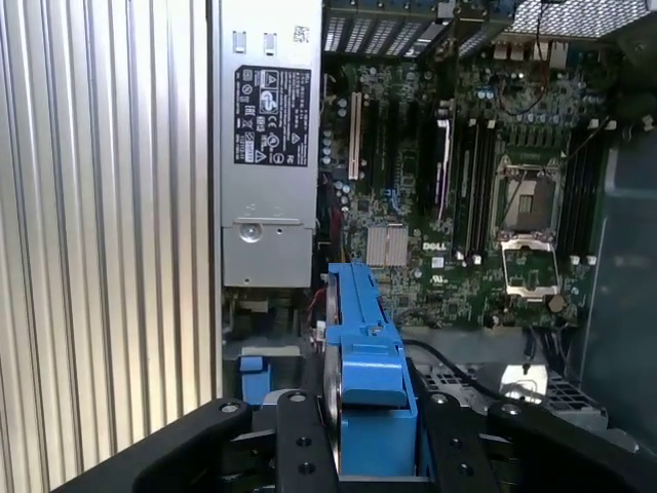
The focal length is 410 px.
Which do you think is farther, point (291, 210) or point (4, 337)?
point (4, 337)

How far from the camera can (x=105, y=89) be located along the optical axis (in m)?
0.413

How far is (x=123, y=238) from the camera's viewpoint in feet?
1.435

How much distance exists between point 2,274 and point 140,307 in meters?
0.148

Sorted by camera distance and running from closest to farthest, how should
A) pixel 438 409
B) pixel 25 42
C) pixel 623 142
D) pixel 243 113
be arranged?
pixel 438 409, pixel 243 113, pixel 25 42, pixel 623 142

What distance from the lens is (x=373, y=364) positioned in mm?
114

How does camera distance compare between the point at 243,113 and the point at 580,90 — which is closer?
the point at 243,113

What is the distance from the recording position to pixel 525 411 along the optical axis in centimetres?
10.8

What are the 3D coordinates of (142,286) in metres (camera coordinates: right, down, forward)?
(-0.207, 0.038, 0.448)

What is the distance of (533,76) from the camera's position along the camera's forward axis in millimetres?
417

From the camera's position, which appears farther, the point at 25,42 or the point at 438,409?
the point at 25,42

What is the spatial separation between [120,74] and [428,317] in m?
0.418

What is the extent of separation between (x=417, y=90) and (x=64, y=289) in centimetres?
43.5

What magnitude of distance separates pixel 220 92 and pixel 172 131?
18.8 centimetres

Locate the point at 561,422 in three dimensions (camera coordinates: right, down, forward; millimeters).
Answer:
(59, 44, 103)

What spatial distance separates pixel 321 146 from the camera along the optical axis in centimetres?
41.2

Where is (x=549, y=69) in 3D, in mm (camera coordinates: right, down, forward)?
(228, -189, 415)

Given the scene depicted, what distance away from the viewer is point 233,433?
0.336 ft

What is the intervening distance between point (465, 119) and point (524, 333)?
261 millimetres

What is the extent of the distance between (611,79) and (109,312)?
60.4cm

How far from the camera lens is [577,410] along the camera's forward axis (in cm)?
41.2

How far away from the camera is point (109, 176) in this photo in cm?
42.6

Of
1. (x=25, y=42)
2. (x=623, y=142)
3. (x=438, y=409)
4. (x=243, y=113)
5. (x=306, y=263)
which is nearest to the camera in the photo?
(x=438, y=409)
